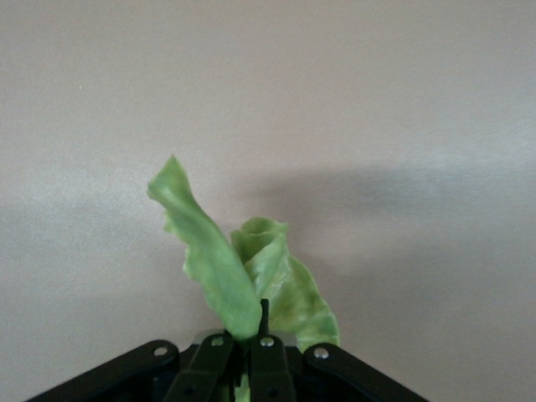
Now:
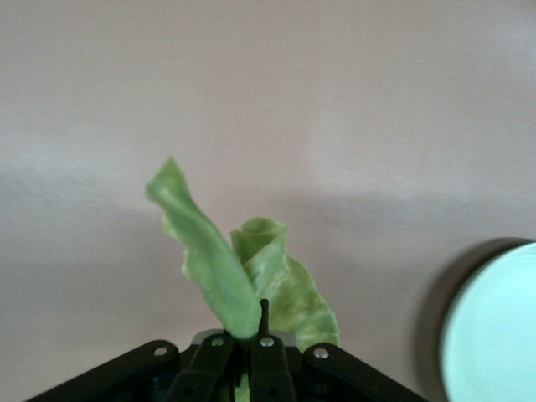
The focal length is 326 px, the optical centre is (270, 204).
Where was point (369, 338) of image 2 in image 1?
out of view
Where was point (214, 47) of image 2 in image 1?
[416, 21]
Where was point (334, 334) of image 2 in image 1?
moved
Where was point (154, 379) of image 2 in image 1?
on the gripper
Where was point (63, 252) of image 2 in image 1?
hidden
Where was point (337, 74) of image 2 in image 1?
out of view
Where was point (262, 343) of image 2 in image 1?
on the gripper
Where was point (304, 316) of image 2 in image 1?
moved
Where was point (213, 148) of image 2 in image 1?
[431, 151]
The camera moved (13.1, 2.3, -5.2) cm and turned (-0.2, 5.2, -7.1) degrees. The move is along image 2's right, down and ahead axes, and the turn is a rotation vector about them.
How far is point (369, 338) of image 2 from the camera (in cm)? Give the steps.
In image 1: out of view, so can't triangulate
Estimated depth ~ 28.5 cm
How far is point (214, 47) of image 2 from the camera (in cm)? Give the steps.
In image 1: (416, 21)
Lens distortion: small
With the camera's turn undone = (416, 21) rotated by (0.2, -5.2, 7.1) degrees = (403, 43)
Parallax in x = 403 - 214 = 189 px
Pixels from centre = 403 - 270 = 133 px
Depth = (focal length * move right - pixels from centre * move ahead) / parallax = (326 * 13.1 - 133 * (-5.2)) / 189 = (4270.6 - (-691.6)) / 189 = 4962.2 / 189 = 26.3 cm
